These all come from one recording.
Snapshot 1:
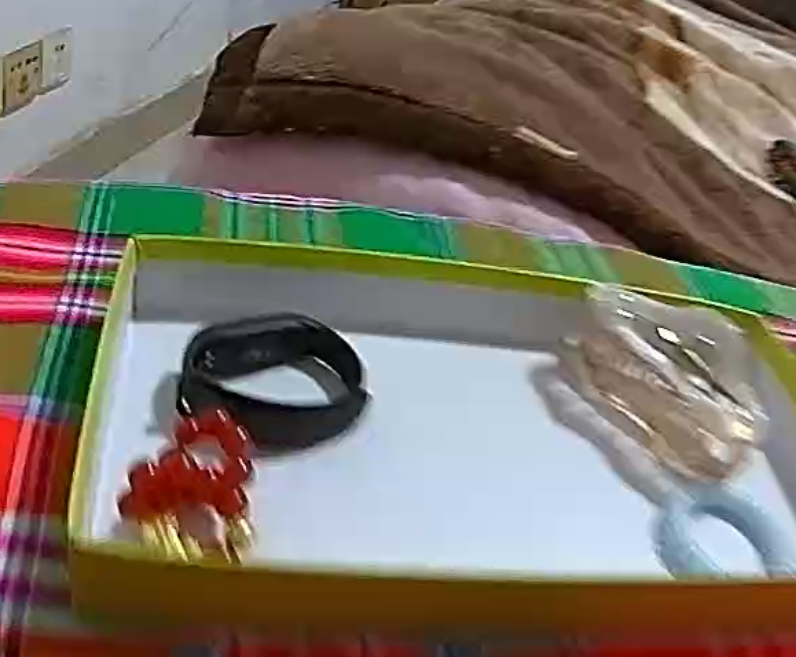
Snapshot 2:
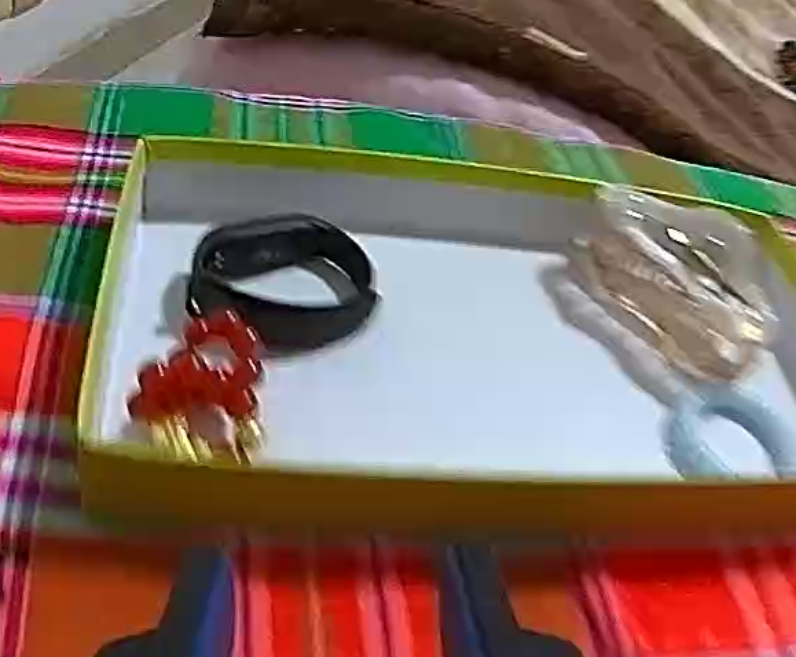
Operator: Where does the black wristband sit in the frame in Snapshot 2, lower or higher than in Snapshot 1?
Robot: higher
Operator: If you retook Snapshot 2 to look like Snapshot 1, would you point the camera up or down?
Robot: up
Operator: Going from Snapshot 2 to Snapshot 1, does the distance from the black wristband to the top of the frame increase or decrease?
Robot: increase
